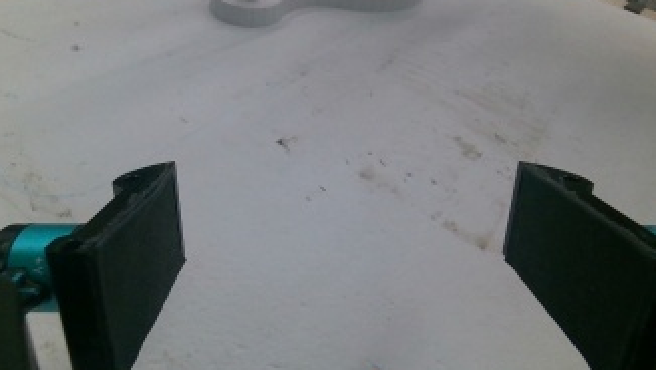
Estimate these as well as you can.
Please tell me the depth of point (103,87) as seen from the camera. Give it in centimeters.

roughly 24.8 centimeters

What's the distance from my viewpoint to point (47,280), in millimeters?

roughly 70 millimeters

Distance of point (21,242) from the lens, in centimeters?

roughly 7.4 centimeters

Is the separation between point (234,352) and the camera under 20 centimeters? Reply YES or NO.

YES

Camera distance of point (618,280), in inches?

roughly 3.0 inches

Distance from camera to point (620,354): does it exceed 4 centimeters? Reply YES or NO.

YES

